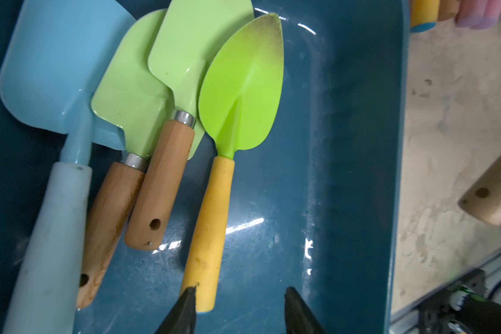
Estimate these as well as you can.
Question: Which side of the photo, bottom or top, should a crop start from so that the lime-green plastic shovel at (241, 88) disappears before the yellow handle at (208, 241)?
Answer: top

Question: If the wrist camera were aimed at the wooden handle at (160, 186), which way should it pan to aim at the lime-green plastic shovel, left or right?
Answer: right

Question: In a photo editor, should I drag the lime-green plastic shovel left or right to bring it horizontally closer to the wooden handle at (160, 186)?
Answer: left

